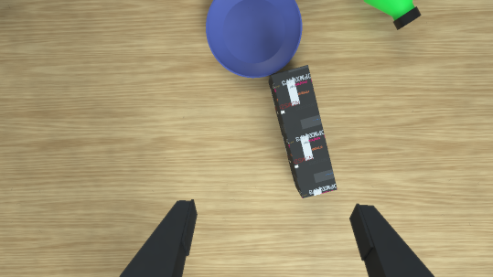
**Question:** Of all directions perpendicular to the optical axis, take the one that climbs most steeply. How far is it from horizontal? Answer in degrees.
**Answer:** 6

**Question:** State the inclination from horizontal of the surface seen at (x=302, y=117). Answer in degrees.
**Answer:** 0

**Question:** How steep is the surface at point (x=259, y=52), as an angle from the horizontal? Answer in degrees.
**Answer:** 0

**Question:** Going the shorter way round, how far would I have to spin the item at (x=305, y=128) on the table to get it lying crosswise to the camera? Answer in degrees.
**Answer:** 75

